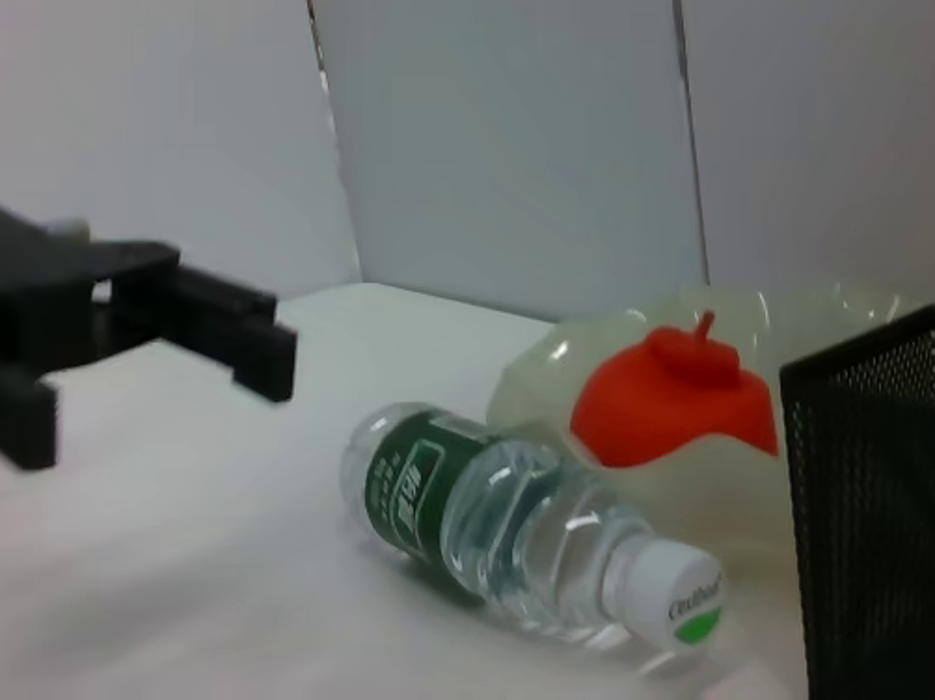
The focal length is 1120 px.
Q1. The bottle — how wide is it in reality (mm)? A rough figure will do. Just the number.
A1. 61

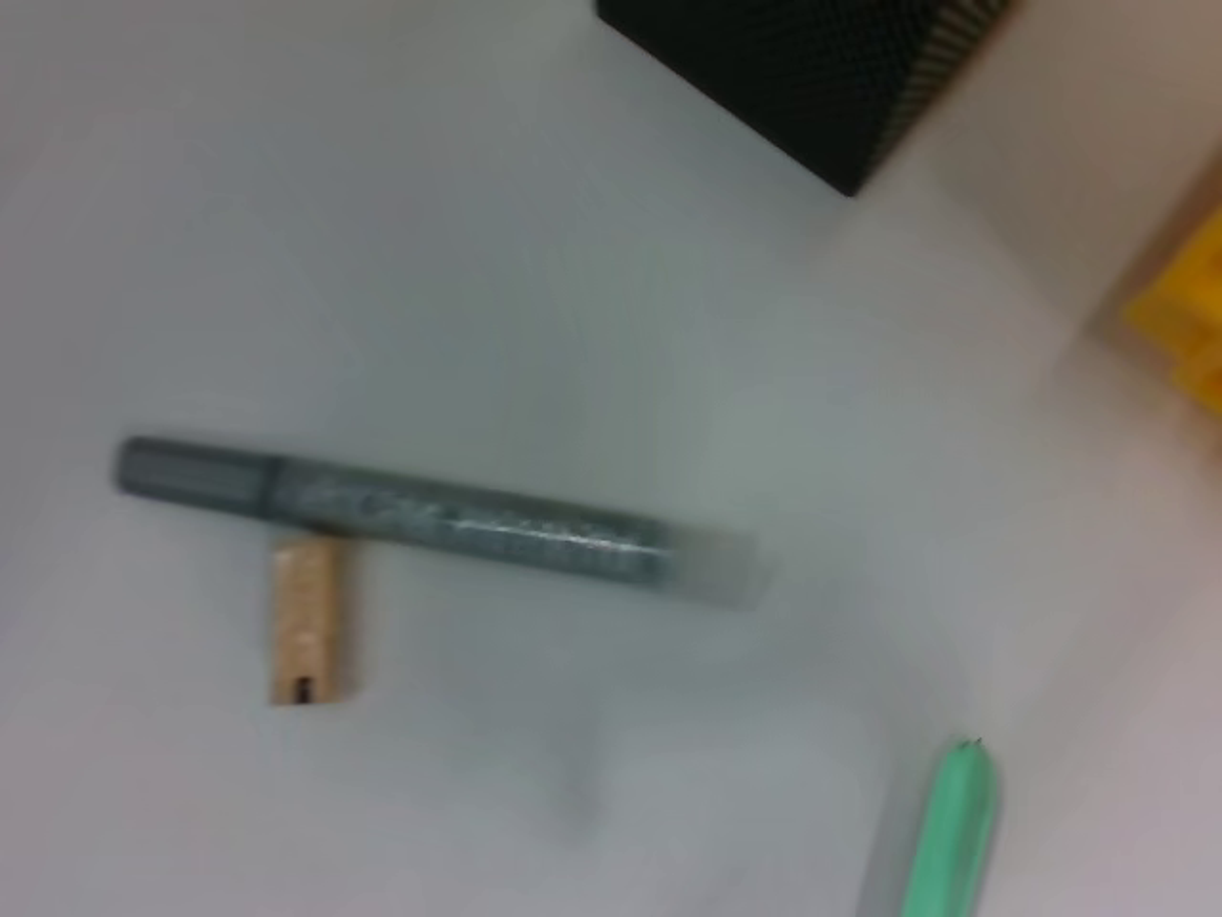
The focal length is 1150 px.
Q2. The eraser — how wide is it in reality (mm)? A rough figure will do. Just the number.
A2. 12

